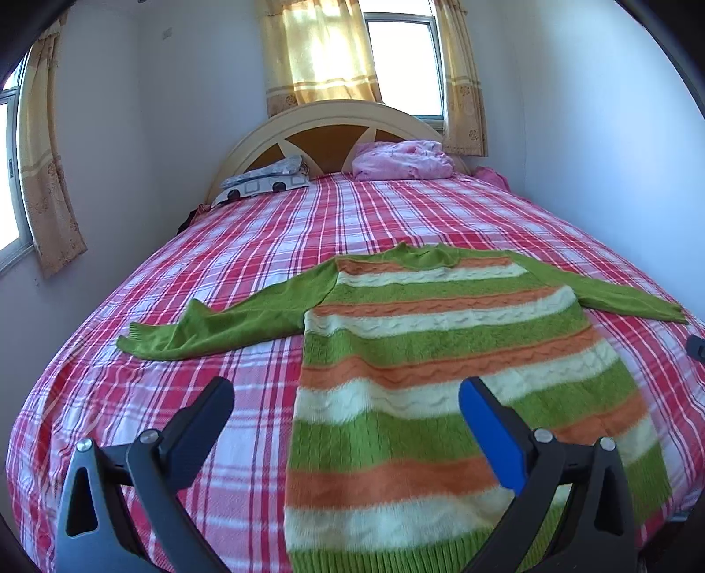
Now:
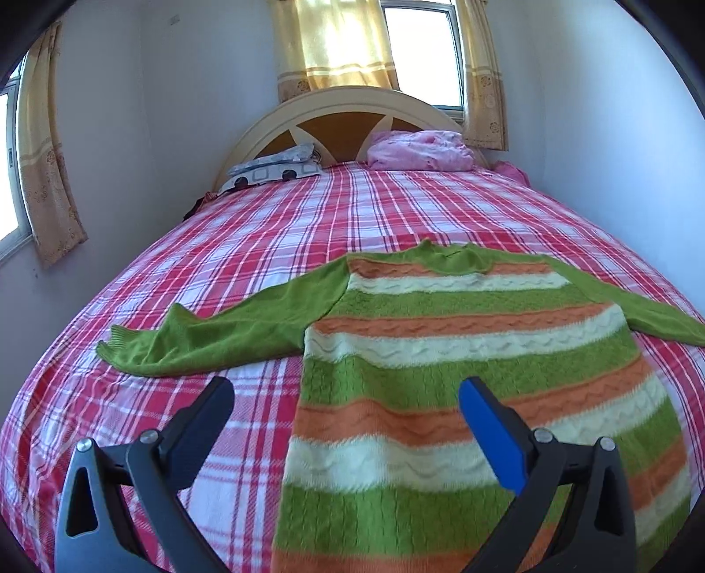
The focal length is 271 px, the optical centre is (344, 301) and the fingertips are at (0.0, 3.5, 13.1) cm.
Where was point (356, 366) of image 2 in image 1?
[345, 337]
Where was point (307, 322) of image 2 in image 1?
[306, 309]
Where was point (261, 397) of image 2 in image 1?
[272, 365]
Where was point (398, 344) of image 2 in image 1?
[377, 322]
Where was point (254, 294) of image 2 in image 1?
[258, 291]
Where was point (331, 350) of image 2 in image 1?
[325, 327]
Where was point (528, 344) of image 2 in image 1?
[482, 318]
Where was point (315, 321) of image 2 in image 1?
[312, 308]
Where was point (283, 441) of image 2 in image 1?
[291, 394]
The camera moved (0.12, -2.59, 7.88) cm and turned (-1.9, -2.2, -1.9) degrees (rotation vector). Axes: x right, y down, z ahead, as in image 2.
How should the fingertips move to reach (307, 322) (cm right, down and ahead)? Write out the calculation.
Same point in image 1: (306, 309)
Lens distortion: small
With the camera's turn undone = (306, 309) rotated by (1.9, 2.2, 1.9) degrees = (316, 299)
Shift in y = 299 − 322 = -23 px
Pixels from centre = 299 − 301 = -2 px
Depth = (focal length × move down − pixels from centre × move ahead) / shift = (271 × (-2.59) − (-2) × 7.88) / (-23) = (-701.89 − (-15.76)) / (-23) = -686.13 / (-23) = 29.8 cm
Right of the camera = (x − centre x) × depth / focal length = (307 − 344) × 29.8 / 271 = -4.1 cm
Down from the camera = (y − centre y) × depth / focal length = (322 − 301) × 29.8 / 271 = 2.3 cm
From the fingertips = (right, down, depth) − fingertips = (-4.1, 2.3, 29.8) − (0.0, 3.5, 13.1) = (-4.1, -1.2, 16.7) cm
Is that point where the fingertips would close? no
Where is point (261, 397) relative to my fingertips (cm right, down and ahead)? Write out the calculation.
Same point in image 1: (272, 365)
Lens distortion: too large to triangulate
Depth ≈ 22.9 cm
Right of the camera ≈ -7.6 cm
Down from the camera ≈ 8.8 cm
From the fingertips = (right, down, depth) − fingertips = (-7.6, 8.8, 22.9) − (0.0, 3.5, 13.1) = (-7.6, 5.3, 9.8) cm
Is that point where the fingertips would close? no
